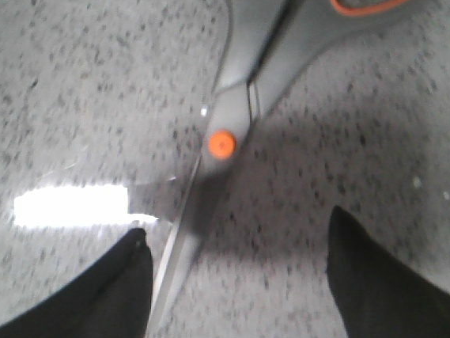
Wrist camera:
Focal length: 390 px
What three-part shift, in the hand's frame, reaches the scissors?
Options: right 2 cm / up 6 cm / forward 6 cm | right 2 cm / down 6 cm / forward 6 cm
right 2 cm / up 6 cm / forward 6 cm
